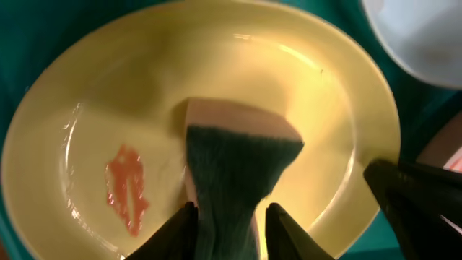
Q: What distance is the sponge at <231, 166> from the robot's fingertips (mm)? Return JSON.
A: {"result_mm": 19}
